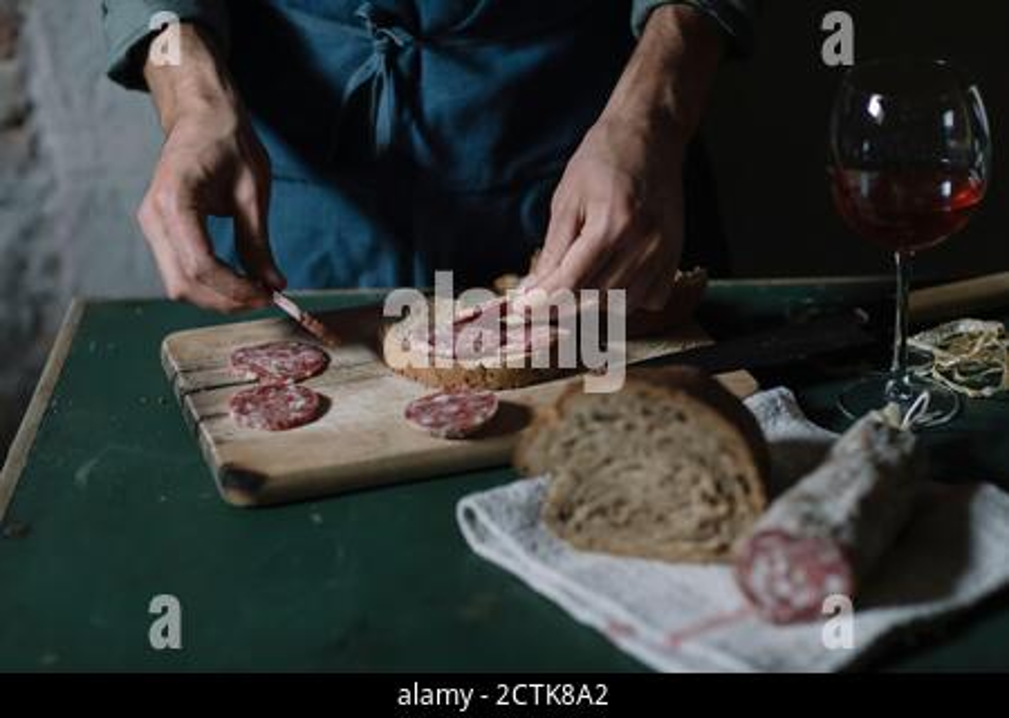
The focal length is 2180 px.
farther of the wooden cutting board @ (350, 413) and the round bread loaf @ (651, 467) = the wooden cutting board
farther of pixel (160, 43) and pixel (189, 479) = pixel (160, 43)
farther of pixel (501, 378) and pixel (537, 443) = pixel (501, 378)
